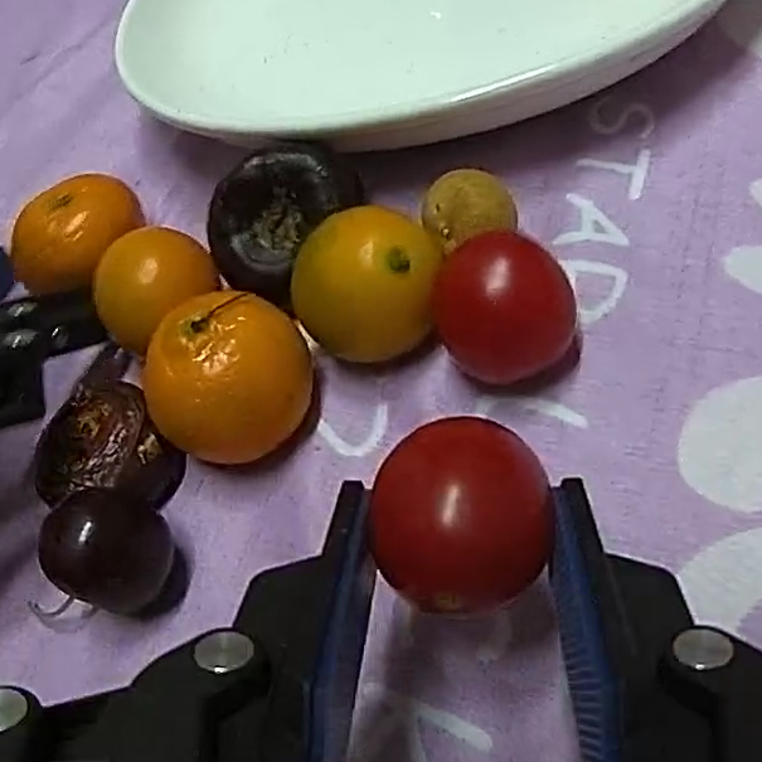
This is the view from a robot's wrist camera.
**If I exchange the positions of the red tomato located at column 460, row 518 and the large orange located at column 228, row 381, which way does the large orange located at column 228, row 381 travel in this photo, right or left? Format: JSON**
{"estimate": "right"}

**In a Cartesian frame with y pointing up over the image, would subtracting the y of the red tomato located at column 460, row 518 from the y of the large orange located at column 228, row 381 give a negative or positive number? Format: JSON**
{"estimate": "positive"}

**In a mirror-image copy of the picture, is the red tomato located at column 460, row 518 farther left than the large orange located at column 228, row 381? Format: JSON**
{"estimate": "yes"}

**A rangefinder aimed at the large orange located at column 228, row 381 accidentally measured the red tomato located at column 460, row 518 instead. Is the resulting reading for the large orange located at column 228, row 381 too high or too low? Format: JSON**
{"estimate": "too low"}

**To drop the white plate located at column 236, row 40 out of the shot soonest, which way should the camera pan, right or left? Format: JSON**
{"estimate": "right"}

